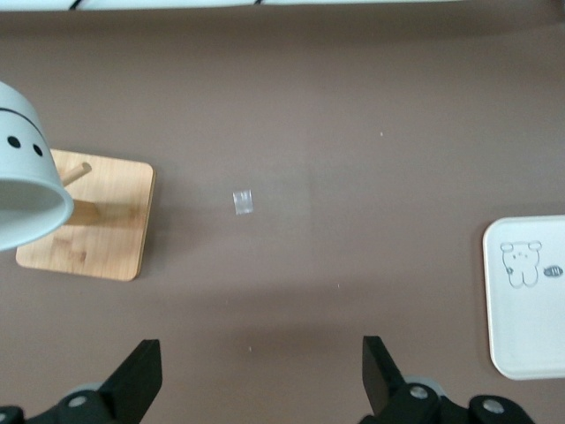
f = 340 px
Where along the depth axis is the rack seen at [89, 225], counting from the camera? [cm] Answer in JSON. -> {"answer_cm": 45.2}
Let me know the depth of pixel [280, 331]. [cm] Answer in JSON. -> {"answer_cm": 46.3}
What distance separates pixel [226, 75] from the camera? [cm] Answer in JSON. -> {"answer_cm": 47.8}
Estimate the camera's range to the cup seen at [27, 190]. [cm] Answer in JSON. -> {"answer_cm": 24.4}
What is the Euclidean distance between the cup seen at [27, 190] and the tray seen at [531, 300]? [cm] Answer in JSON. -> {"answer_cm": 59.4}
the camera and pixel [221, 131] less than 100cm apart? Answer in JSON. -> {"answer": true}
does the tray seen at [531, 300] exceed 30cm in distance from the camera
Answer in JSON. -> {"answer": true}
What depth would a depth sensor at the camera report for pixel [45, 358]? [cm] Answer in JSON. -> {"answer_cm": 45.2}
